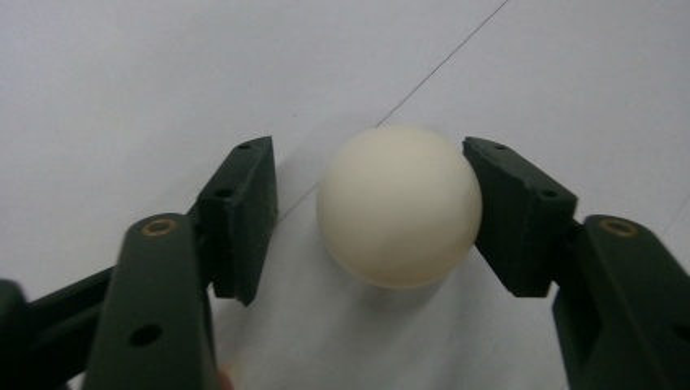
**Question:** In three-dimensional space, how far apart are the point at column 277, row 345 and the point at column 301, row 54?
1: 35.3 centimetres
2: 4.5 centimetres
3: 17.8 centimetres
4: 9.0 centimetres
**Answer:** 4

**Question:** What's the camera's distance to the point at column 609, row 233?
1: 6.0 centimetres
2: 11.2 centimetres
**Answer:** 1

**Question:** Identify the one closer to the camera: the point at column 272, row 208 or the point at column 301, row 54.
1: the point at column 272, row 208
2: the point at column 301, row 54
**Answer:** 1

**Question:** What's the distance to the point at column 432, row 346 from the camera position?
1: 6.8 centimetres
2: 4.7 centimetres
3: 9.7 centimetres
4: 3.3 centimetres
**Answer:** 3

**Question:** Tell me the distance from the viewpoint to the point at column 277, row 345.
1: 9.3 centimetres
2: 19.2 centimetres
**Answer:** 1

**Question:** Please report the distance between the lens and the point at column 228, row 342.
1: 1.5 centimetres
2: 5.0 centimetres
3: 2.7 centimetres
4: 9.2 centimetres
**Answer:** 4

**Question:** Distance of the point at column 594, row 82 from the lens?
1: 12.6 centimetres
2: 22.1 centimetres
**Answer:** 1

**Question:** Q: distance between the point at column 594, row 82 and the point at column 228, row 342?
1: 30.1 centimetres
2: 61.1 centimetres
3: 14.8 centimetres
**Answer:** 3

